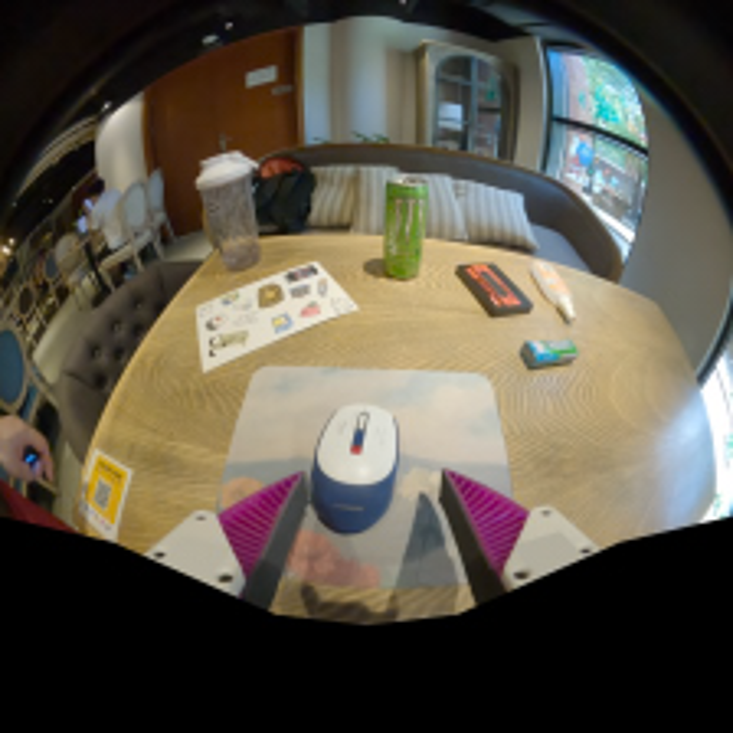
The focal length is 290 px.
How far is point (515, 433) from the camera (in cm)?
25.3
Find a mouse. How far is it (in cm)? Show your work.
Pixel: (358, 453)
Endpoints: (315, 467), (397, 467)
Apparent size = 397 − 315 = 82 px
Actual size ≈ 5.9 cm
Distance from the camera = focal length × actual size ÷ apparent size = 290 × 5.9 ÷ 82 = 20.9 cm
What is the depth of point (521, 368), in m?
0.306
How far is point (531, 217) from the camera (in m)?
1.127
